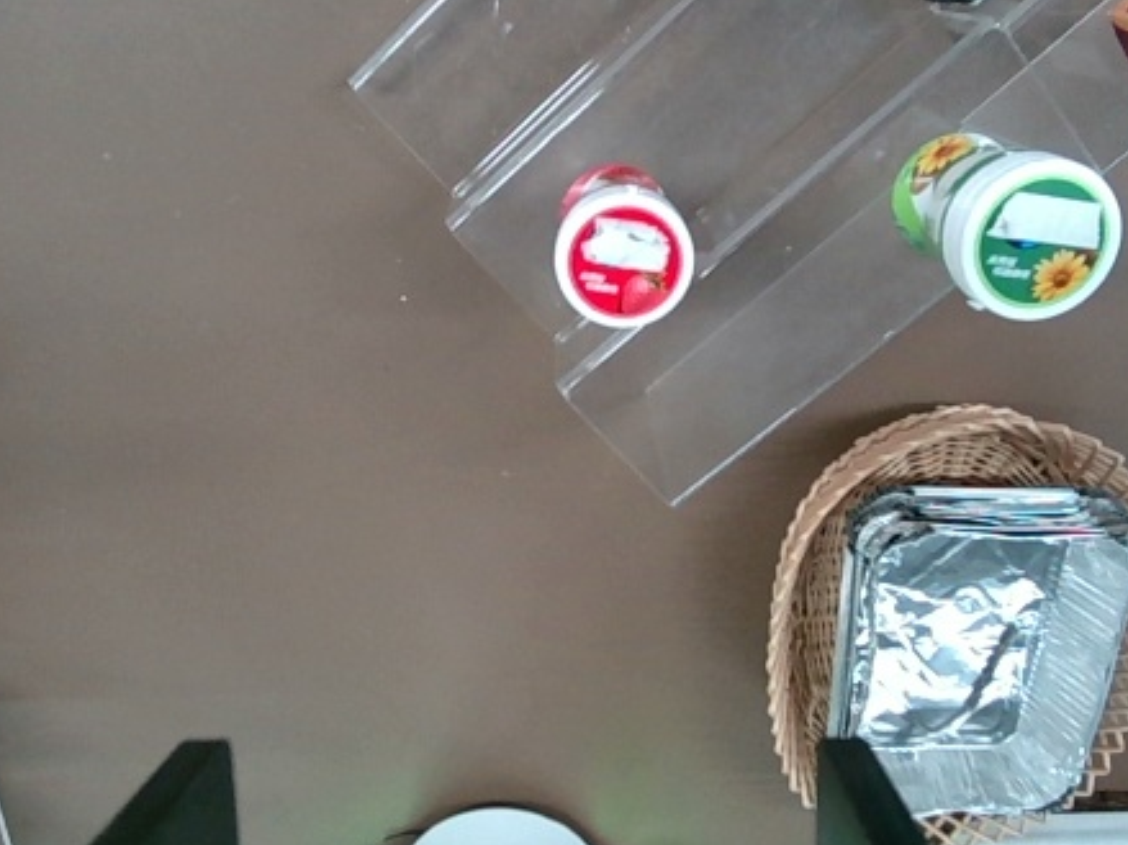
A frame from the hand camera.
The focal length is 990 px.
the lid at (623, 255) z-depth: 389mm
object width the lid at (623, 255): 54mm
